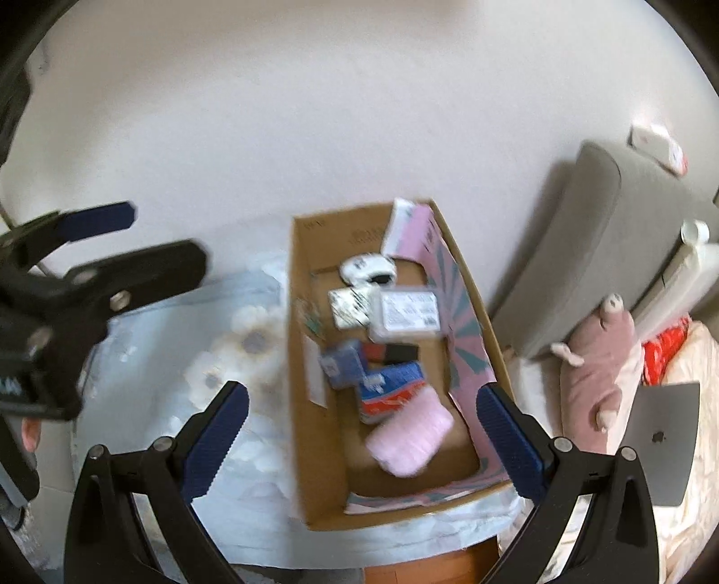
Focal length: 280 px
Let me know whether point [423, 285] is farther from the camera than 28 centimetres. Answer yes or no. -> Yes
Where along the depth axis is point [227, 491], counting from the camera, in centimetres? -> 24.3 centimetres
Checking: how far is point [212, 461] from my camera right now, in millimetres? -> 72 millimetres
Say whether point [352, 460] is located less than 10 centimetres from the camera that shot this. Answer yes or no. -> No
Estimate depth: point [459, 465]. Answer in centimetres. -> 22.7 centimetres
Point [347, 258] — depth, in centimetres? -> 37.7 centimetres
